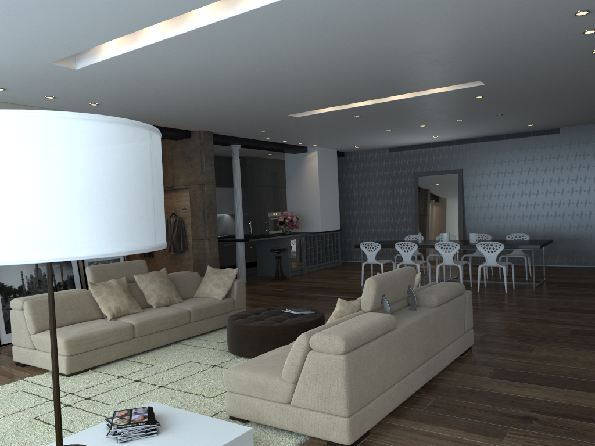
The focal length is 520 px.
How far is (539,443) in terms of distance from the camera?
308 centimetres

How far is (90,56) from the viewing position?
5081 millimetres

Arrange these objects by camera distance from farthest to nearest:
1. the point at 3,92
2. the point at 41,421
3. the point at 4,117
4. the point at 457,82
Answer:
the point at 457,82 > the point at 3,92 > the point at 41,421 > the point at 4,117

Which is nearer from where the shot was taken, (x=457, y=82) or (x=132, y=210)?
(x=132, y=210)

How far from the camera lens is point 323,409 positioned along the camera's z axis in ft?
10.3

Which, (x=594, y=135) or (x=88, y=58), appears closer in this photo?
(x=88, y=58)

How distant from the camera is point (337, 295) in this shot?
8747mm

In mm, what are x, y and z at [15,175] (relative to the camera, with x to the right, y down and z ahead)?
(-671, -113, 1225)

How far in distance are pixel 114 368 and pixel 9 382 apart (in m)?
0.93

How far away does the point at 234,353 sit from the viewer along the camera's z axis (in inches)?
205

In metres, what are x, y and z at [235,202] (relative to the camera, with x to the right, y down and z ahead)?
(-1.29, -0.42, 10.73)

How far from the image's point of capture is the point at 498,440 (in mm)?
3146

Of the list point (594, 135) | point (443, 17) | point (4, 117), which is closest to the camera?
point (4, 117)

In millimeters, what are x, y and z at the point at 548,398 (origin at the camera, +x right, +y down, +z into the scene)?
(1844, 1285, 3780)

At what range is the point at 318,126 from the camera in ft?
31.0

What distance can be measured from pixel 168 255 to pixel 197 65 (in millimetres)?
5523

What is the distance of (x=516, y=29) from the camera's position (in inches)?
183

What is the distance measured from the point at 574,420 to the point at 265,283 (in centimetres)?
771

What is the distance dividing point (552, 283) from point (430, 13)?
21.1 feet

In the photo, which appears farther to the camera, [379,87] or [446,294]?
[379,87]

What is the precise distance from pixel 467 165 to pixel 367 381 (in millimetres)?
9983

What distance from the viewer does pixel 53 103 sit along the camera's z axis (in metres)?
6.65

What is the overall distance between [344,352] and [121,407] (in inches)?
76.6
